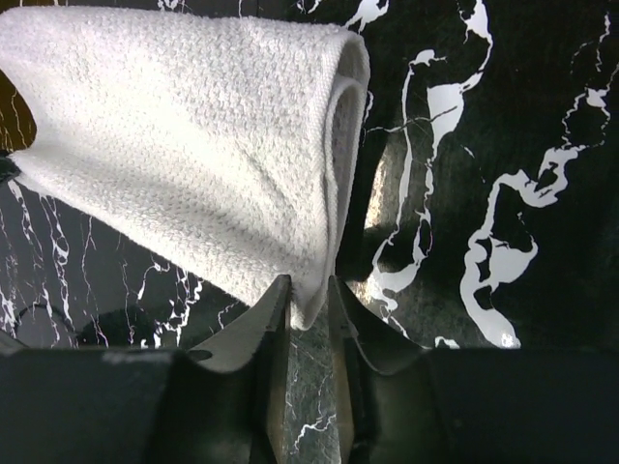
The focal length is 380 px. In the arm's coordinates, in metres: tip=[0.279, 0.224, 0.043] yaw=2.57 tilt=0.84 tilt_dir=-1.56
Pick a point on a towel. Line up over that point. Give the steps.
Towel: at (203, 134)
Going straight down, the gripper lands at: (308, 285)
Error right in the image: about -0.049 m
Error up in the image: about 0.059 m
Image right, in the arm's axes = (cos(yaw), sin(yaw)) = (cos(2.57), sin(2.57)) = (-0.841, 0.541)
Image up, in the arm's axes = (-sin(yaw), cos(yaw)) = (-0.541, -0.841)
Move = error right * image right + error up * image up = -0.049 * (-0.841, 0.541) + 0.059 * (-0.541, -0.841) = (0.009, -0.076) m
New position = tip + move = (0.279, 0.224) + (0.009, -0.076) = (0.288, 0.148) m
Distance to move = sqrt(0.009^2 + (-0.076)^2) = 0.077 m
Lined up before moving (within 0.02 m)? 0.077 >= 0.02, so no
